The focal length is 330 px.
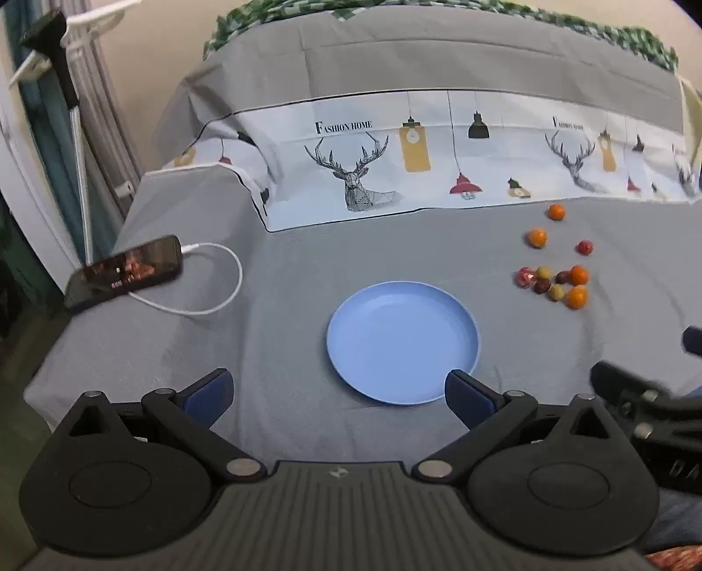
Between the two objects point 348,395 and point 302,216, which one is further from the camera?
point 302,216

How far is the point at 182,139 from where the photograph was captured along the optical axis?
68.4cm

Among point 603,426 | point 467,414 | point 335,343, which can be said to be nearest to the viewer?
point 603,426

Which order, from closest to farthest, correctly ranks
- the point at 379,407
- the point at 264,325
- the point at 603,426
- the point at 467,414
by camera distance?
the point at 603,426 → the point at 467,414 → the point at 379,407 → the point at 264,325

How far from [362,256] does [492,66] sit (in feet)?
1.895

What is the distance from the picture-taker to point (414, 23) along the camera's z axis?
0.542 m

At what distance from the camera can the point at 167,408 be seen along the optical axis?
0.267ft

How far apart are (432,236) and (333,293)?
0.222 metres

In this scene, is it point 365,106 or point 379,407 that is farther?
point 365,106

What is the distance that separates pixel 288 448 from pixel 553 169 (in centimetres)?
86.8

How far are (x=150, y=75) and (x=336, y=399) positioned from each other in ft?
3.318

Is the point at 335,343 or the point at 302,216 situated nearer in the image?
the point at 335,343

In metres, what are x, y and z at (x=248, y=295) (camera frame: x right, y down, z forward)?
(-0.146, 0.003, 0.502)

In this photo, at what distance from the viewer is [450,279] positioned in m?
0.505

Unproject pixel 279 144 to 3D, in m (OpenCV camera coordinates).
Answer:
(-0.134, -0.324, 0.651)

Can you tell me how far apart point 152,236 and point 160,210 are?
76 mm

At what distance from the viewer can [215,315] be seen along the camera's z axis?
0.366 metres

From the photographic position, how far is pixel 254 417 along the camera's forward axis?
0.372 metres

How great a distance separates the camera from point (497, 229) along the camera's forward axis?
58.3 centimetres

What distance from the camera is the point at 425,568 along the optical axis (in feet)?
0.112

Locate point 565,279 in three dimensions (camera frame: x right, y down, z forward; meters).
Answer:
(0.383, -0.024, 0.464)

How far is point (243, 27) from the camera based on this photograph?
1.874ft

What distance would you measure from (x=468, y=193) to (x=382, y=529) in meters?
0.739
